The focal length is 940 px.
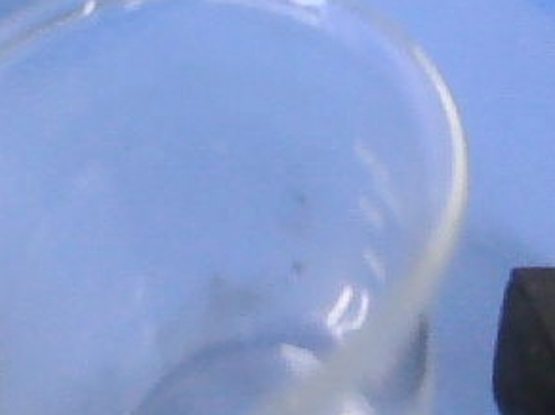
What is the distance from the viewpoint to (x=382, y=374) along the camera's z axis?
16.1 cm

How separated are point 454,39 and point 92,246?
0.103m

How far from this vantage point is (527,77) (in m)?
0.203

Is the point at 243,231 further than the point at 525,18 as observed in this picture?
No

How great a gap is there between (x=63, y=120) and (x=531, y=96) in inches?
4.03

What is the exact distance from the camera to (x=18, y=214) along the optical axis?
0.147 metres

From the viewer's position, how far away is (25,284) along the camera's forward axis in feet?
0.492

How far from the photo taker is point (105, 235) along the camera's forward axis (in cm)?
15.1

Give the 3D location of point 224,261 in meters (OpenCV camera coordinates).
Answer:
(-0.009, 0.009, 0.158)

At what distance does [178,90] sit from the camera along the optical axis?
5.86 inches

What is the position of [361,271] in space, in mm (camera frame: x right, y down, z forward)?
(14, 11, 162)

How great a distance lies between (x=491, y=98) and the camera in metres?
0.200

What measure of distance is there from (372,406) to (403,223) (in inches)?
1.25

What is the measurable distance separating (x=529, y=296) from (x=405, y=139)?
8.1 centimetres

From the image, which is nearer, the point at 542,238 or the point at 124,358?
the point at 124,358

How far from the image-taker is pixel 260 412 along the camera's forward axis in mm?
154

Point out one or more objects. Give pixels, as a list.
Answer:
- beaker (176, 157)
